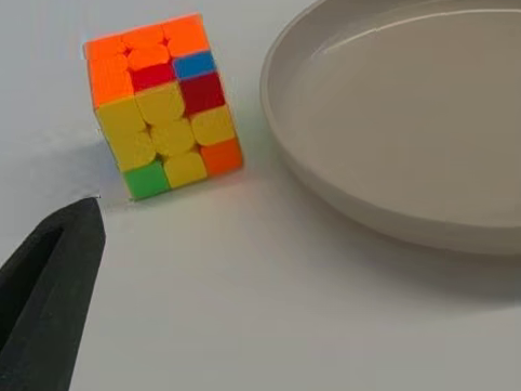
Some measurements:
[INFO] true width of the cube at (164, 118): 54 mm
